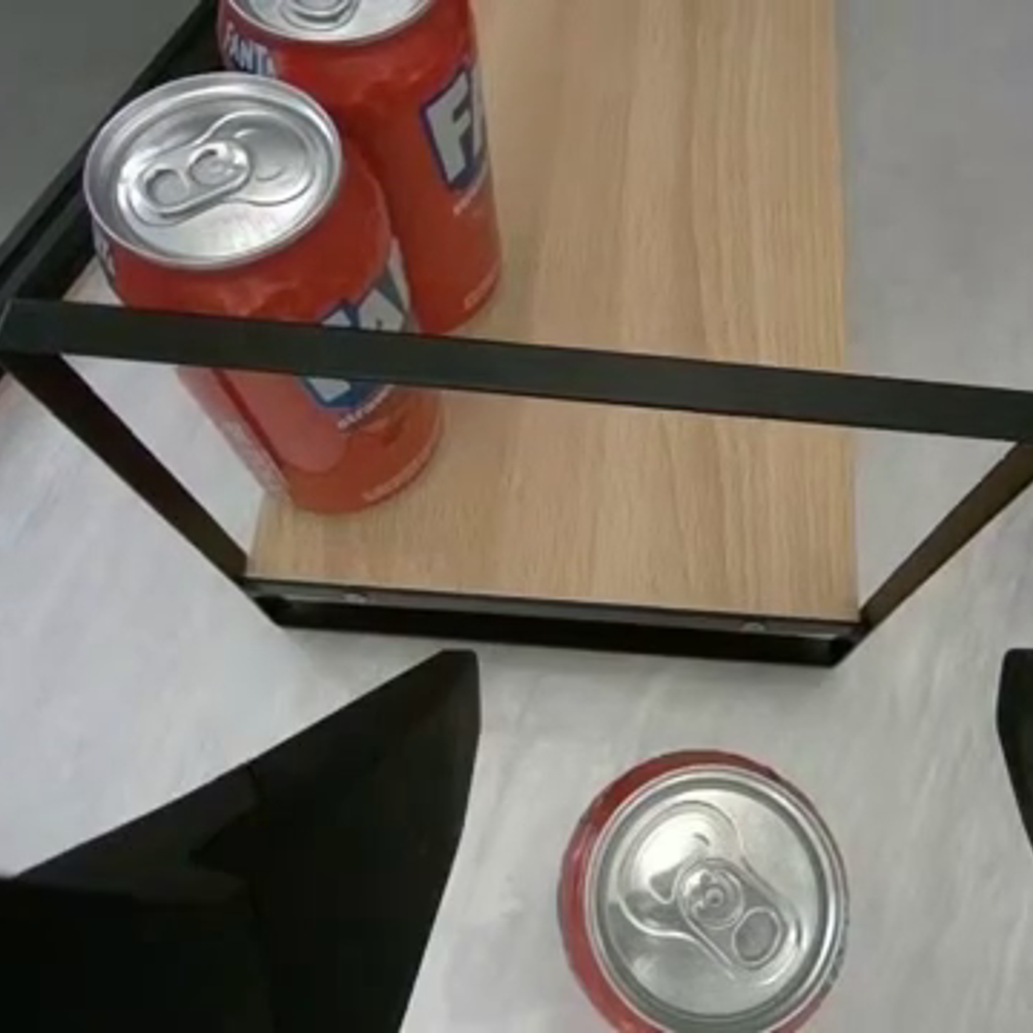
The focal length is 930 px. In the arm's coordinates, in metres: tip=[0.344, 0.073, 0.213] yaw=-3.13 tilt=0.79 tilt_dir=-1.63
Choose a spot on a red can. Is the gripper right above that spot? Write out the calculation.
Red can: at (707, 890)
Where the gripper would land: (662, 814)
Error right in the image ≈ 0.009 m
Error up in the image ≈ -0.016 m
Image right, in the arm's axes = (cos(yaw), sin(yaw)) = (cos(-3.13), sin(-3.13)) = (-1.000, -0.012)
Image up, in the arm's axes = (-sin(yaw), cos(yaw)) = (0.012, -1.000)
Move = error right · image right + error up · image up = 0.009 · (-1.000, -0.012) + (-0.016) · (0.012, -1.000) = (-0.009, 0.016) m
Goal = tip + move = (0.344, 0.073) + (-0.009, 0.016) = (0.335, 0.089) m
Distance to move = √((-0.009)² + 0.016²) = 0.018 m
Lined up (within 0.02 m)? 0.018 < 0.02, so yes
